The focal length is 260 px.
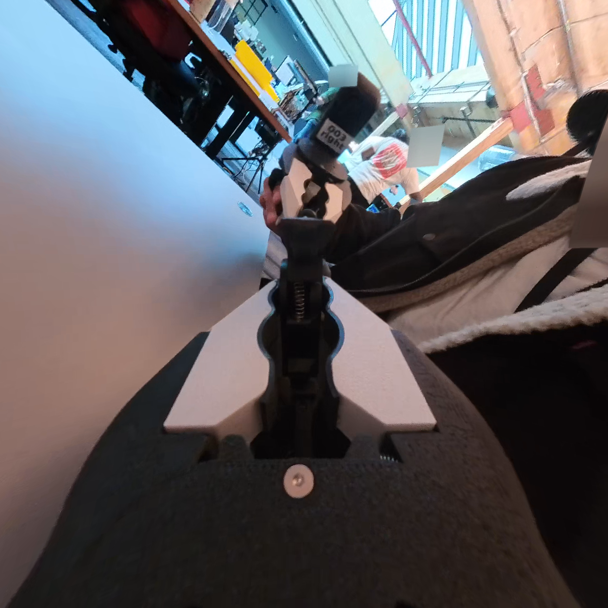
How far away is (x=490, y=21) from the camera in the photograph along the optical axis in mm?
2878

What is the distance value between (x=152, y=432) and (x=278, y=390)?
0.247 feet

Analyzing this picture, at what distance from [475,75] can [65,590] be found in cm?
636.4

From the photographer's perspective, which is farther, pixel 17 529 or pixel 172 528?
pixel 17 529

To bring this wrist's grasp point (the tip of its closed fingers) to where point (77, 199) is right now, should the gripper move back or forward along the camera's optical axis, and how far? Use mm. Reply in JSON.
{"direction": "forward", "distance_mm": 67}

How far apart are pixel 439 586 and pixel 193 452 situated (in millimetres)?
50

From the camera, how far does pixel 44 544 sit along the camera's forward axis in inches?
4.24

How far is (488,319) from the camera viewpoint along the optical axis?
291mm

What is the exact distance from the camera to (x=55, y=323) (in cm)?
15.6

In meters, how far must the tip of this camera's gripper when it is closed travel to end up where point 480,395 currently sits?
0.218

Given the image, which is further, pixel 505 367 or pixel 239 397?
pixel 505 367

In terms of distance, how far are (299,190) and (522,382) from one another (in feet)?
0.912

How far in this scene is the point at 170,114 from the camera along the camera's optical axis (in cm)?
199.3

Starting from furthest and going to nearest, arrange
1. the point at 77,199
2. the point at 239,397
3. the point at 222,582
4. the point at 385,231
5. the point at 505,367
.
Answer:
1. the point at 385,231
2. the point at 505,367
3. the point at 77,199
4. the point at 239,397
5. the point at 222,582

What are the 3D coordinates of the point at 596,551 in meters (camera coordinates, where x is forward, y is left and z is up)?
(0.155, -0.178, -0.151)

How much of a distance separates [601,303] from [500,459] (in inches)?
9.64

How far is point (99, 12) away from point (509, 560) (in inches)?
80.70

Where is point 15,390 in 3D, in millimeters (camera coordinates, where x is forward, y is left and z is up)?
(127, 144, -43)

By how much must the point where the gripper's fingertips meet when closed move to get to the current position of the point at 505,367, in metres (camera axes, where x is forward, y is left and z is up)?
(0.092, -0.193, -0.075)

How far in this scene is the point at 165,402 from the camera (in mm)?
69

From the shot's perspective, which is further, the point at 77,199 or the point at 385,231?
the point at 385,231

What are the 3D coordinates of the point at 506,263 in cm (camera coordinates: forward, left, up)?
(30.6, -24.3, 4.8)

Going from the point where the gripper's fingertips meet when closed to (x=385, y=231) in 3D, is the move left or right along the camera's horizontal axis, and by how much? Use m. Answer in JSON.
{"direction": "right", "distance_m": 0.155}

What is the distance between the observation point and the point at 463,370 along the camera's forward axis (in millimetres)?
268

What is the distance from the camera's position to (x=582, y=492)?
0.172 metres

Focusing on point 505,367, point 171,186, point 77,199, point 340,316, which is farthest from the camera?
point 171,186

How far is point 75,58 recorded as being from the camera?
346mm
